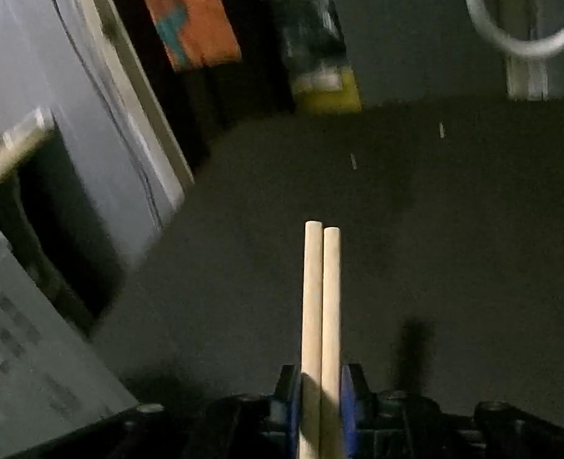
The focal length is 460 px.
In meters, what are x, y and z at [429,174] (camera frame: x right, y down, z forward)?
(0.114, -0.044, 0.343)

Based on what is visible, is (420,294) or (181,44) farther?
(181,44)

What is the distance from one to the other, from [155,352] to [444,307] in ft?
0.608

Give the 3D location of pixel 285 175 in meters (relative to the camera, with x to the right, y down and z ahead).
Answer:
(0.002, -0.048, 0.407)

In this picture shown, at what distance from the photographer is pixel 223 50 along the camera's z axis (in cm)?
161.9

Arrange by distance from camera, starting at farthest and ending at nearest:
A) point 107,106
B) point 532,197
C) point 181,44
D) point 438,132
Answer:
point 181,44
point 107,106
point 438,132
point 532,197

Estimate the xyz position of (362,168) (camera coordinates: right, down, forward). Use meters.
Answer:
(0.067, -0.051, 0.377)

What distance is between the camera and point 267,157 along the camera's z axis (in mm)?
446

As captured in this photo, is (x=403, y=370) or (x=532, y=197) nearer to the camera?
(x=403, y=370)

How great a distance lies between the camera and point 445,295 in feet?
0.816

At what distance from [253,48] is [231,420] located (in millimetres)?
1628

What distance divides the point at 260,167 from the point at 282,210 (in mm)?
83

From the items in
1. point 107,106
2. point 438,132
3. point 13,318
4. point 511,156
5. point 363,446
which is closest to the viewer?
point 363,446

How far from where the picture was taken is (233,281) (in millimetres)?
319

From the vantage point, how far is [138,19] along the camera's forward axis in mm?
851

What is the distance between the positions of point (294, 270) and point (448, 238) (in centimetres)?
10.4

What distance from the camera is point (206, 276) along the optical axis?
33.3cm

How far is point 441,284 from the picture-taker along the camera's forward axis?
256 millimetres

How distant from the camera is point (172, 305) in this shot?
320 millimetres

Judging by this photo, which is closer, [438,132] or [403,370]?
[403,370]

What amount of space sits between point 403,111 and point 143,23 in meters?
0.674

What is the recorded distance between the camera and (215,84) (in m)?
1.744

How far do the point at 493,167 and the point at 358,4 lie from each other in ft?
2.604
